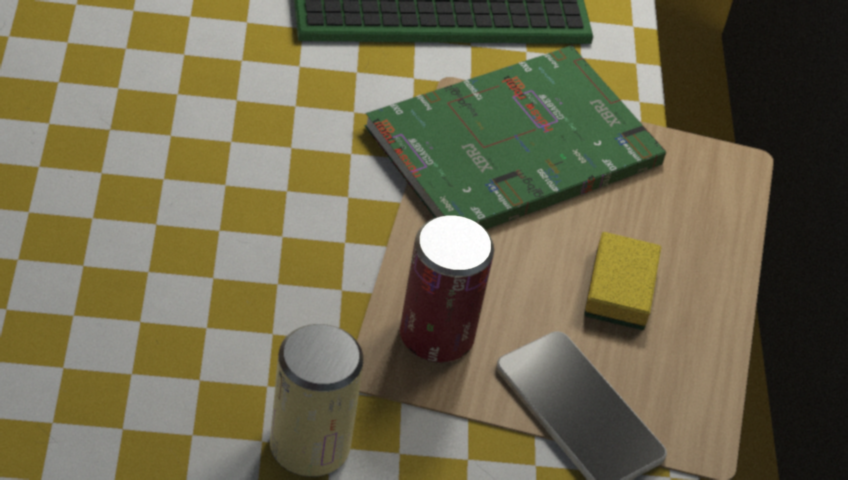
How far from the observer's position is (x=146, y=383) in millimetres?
1525

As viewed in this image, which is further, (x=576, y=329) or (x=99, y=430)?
(x=576, y=329)

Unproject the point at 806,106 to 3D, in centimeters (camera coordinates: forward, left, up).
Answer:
(253.3, -52.8, 18.4)

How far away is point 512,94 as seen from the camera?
1.785m

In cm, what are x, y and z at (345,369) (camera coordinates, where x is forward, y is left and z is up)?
(140.6, 6.0, -9.9)

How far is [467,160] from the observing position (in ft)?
5.633

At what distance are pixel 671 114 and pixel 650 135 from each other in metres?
1.201

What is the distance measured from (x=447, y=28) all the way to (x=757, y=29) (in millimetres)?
1125

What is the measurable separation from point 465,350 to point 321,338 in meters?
0.188

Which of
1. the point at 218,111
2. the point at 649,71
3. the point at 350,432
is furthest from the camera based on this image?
the point at 649,71

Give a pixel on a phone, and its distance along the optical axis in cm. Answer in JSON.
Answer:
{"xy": [580, 409], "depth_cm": 154.8}

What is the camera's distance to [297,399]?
140.8 cm

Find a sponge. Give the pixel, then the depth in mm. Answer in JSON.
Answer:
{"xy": [623, 281], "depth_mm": 1627}

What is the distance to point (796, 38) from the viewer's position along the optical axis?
261.9cm

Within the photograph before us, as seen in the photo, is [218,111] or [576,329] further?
[218,111]

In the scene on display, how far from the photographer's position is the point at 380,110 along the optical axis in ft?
5.735

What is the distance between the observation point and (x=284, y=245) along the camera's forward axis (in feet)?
5.400

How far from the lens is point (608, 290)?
1618 mm

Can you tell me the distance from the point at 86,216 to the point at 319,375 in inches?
13.83
